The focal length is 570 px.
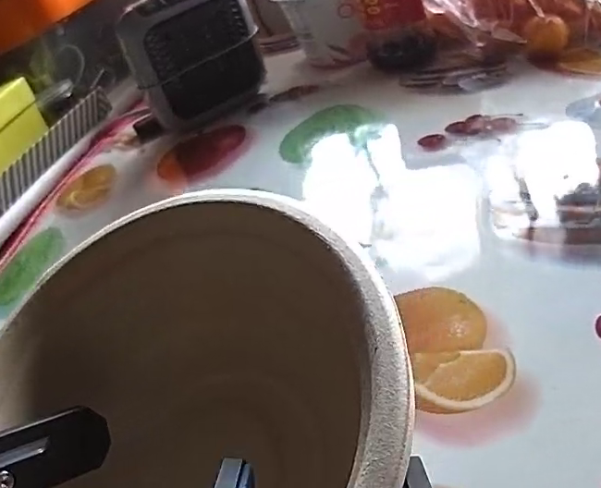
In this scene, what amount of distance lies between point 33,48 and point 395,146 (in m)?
0.567

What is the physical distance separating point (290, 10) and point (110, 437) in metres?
0.472

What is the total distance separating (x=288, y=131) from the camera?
458 millimetres

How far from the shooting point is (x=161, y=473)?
0.532 feet

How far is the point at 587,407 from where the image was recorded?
19.4 centimetres

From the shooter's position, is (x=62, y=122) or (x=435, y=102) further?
(x=62, y=122)

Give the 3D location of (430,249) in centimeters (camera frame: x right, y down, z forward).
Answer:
(6.8, 0.2, 29.4)

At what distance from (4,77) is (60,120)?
0.614 ft

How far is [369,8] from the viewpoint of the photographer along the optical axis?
1.540ft

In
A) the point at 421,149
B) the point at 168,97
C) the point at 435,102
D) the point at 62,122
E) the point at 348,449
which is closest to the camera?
the point at 348,449

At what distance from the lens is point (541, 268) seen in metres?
0.259

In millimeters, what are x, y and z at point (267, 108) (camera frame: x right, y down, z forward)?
(-30, -125, 516)

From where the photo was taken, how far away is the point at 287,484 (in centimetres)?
14.4

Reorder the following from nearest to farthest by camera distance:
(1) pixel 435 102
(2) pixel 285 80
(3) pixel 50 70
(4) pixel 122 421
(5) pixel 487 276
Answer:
(4) pixel 122 421, (5) pixel 487 276, (1) pixel 435 102, (2) pixel 285 80, (3) pixel 50 70

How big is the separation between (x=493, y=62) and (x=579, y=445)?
0.370 m

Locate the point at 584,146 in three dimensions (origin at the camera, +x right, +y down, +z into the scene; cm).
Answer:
(17.7, -6.7, 32.6)

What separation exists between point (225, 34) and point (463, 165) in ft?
0.865

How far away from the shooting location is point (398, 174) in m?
0.359

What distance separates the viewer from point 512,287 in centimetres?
25.5

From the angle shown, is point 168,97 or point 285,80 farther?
point 285,80

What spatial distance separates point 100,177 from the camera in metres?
0.517

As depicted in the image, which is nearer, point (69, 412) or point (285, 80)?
point (69, 412)
